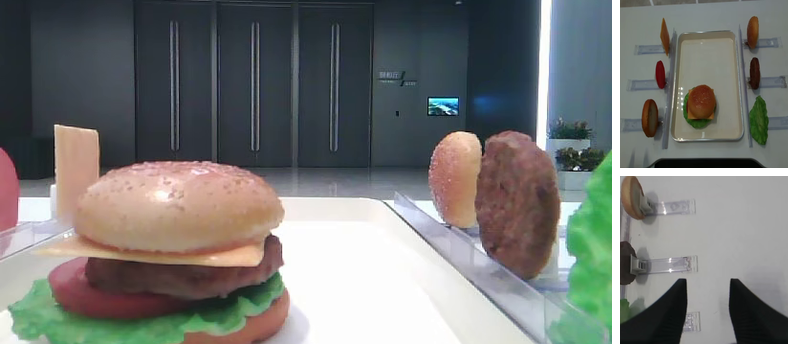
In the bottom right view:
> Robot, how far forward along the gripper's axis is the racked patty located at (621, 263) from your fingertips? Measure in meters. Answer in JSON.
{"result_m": 0.20}
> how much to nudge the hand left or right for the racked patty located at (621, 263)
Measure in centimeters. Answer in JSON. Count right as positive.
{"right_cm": -16}
